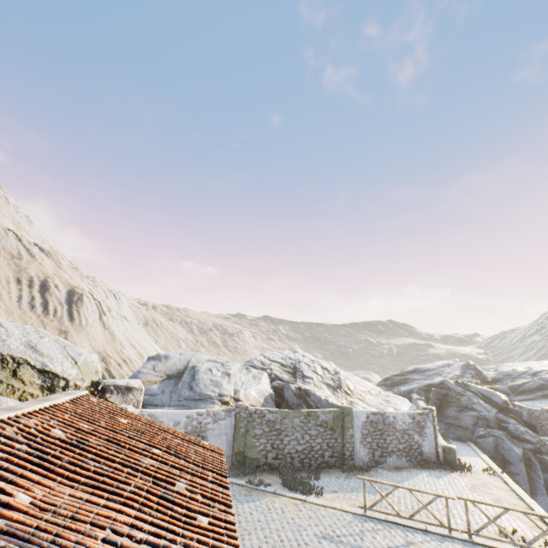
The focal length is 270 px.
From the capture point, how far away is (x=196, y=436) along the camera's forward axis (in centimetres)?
1397

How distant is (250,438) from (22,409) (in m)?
12.2

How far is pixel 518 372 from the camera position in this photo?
31766mm

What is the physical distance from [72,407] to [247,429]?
419 inches

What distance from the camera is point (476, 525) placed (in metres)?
10.5

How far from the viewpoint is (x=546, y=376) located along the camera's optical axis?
29.0 meters

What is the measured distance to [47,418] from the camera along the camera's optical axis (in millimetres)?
5219

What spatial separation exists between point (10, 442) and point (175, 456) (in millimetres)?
3144

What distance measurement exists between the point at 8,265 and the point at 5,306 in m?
9.86

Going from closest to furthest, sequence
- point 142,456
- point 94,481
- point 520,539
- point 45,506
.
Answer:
point 45,506, point 94,481, point 142,456, point 520,539

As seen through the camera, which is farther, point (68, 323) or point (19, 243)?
point (19, 243)

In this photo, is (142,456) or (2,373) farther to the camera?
(2,373)

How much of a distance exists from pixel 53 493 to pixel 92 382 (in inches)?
466

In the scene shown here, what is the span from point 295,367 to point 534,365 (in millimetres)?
30283

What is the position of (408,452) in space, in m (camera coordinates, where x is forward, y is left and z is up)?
(16.56, -8.10, -10.79)

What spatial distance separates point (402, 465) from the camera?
53.4ft

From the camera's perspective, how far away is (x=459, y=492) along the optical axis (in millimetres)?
13234

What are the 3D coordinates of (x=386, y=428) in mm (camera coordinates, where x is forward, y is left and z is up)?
(16688, -6858, -9413)

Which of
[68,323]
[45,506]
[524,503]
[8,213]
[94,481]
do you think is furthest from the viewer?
[8,213]

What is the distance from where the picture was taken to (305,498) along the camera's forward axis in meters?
11.8

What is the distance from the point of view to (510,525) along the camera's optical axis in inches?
420

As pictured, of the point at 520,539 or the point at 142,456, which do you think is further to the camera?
the point at 520,539

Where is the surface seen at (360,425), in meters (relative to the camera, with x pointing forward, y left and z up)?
(16.38, -5.19, -9.08)
